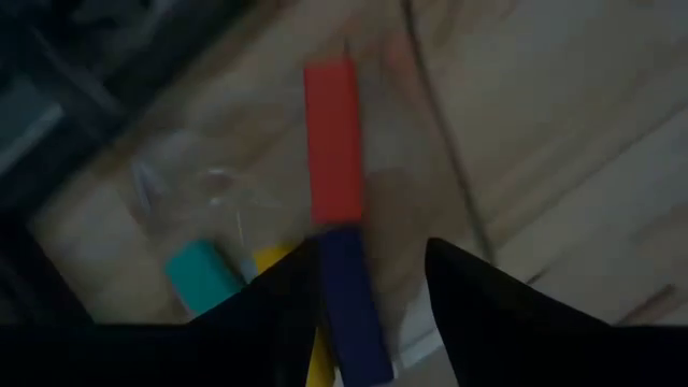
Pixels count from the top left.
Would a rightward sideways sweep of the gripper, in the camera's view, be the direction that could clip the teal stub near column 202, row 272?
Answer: no
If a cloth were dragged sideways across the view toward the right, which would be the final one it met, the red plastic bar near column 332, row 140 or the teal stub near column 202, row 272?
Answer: the red plastic bar
